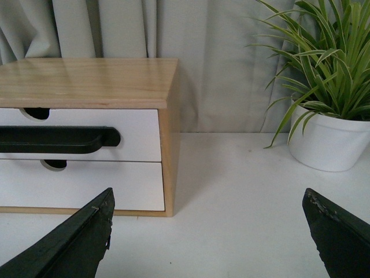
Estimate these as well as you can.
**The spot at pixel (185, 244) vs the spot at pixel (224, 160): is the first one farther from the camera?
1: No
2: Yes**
1

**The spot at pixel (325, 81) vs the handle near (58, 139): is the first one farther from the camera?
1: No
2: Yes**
2

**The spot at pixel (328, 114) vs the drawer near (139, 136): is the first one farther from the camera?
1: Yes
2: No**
1

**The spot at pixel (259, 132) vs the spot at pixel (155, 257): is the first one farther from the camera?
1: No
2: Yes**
2

